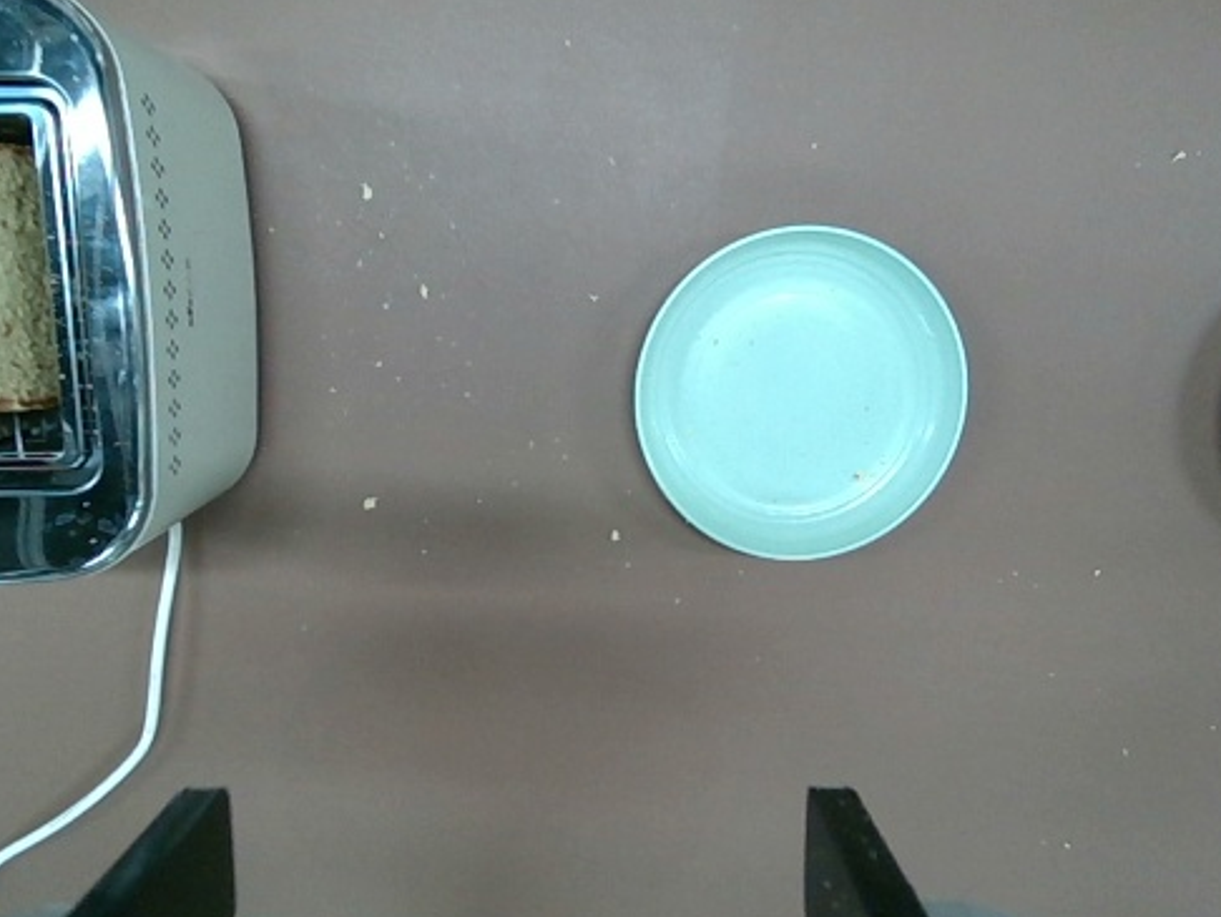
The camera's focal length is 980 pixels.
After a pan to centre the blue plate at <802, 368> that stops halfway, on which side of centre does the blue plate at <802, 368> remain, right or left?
Right

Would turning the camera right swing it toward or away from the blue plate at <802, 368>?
Toward

